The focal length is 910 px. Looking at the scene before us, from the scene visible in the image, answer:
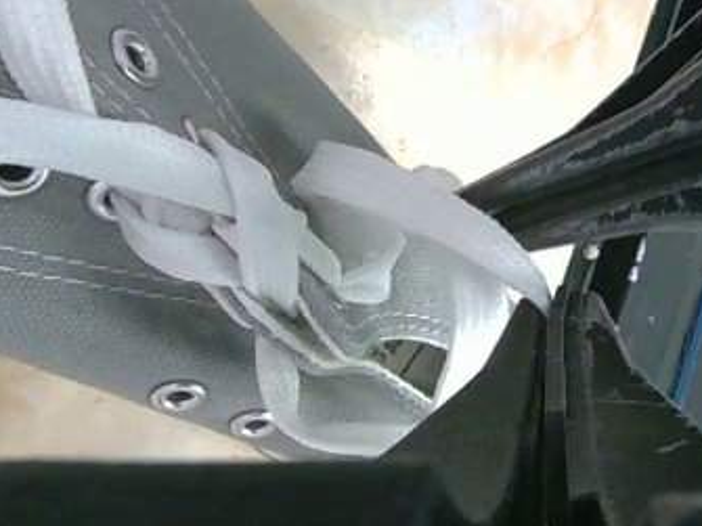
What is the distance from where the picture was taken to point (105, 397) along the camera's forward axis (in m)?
0.210

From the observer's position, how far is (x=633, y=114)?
140 mm

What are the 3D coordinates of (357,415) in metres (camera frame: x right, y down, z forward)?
(0.002, 0.027, 0.167)

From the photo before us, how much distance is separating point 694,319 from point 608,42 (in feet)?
0.462

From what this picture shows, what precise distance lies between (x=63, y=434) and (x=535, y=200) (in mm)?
112

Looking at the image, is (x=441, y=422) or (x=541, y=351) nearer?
(x=441, y=422)

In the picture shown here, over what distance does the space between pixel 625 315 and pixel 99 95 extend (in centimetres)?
25.4

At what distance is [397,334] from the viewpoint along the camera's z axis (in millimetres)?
164

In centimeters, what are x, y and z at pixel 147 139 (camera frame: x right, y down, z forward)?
(-2.7, -1.7, 13.1)

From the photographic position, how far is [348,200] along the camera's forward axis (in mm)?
145

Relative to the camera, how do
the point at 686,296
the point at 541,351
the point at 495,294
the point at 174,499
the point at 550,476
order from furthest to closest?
the point at 686,296 > the point at 495,294 > the point at 541,351 > the point at 550,476 > the point at 174,499

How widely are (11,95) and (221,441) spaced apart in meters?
0.123

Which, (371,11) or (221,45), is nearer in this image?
(221,45)

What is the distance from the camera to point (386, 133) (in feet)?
0.799

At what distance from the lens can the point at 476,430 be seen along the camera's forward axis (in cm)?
9.0

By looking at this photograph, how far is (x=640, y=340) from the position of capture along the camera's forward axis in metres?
0.352

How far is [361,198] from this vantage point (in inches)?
5.64

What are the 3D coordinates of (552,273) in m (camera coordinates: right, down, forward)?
(0.069, 0.004, 0.305)

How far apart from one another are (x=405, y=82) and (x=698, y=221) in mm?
120

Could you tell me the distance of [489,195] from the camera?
157 mm

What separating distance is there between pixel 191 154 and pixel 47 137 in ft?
0.060

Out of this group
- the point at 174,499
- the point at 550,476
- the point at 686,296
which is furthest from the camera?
the point at 686,296

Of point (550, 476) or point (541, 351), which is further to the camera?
point (541, 351)
